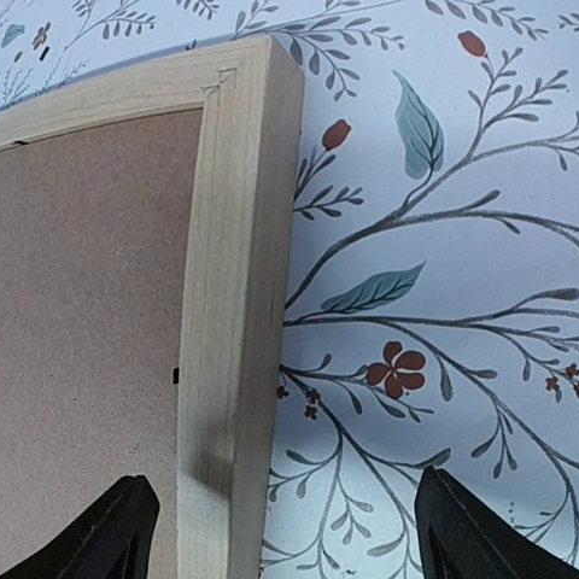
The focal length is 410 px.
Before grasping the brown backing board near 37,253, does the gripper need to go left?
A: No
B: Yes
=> B
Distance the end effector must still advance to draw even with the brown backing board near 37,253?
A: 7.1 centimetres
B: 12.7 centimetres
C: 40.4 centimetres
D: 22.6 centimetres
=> A
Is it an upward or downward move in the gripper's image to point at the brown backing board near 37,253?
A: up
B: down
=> A
